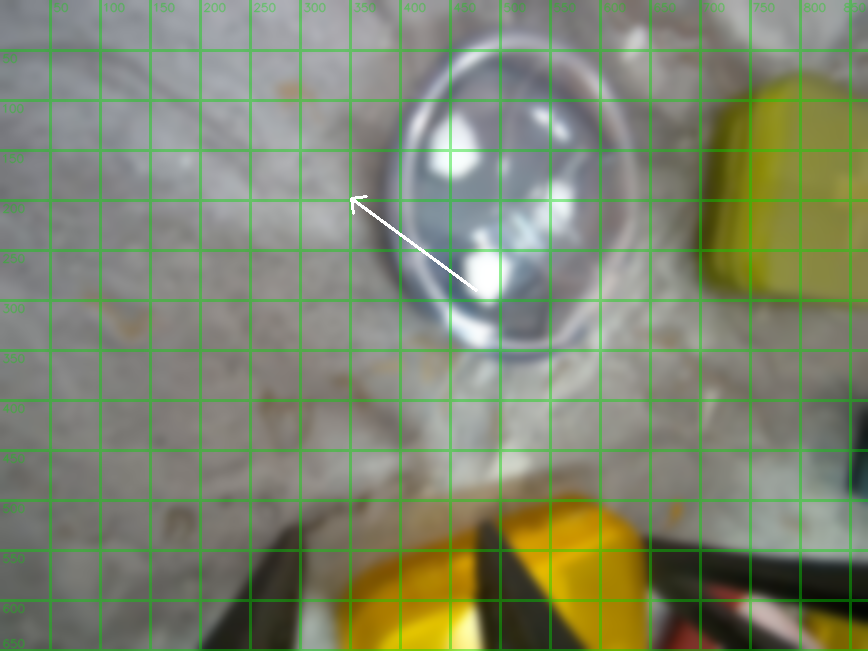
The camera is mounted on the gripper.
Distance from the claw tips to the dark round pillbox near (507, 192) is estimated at ninety-one millimetres.
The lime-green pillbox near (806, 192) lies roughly one hundred seventy-two millimetres from the fingertips.
